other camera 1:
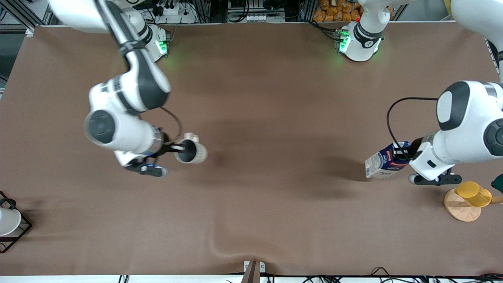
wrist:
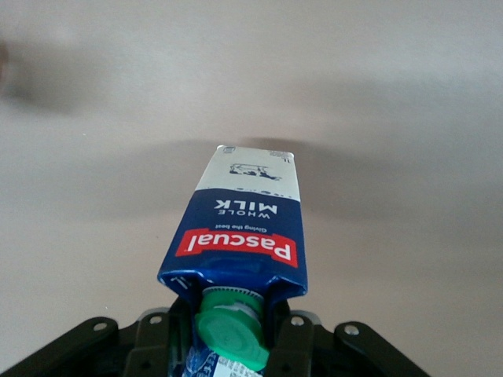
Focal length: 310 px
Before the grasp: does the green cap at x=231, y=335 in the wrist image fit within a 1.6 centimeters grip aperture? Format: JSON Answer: {"answer": false}
